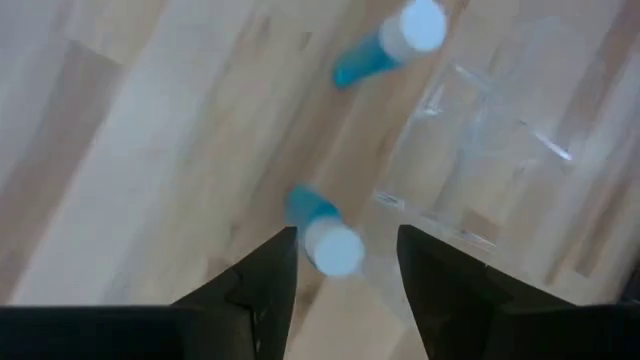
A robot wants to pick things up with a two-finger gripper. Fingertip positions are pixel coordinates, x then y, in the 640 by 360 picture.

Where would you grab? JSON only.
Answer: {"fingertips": [[285, 262], [350, 195]]}

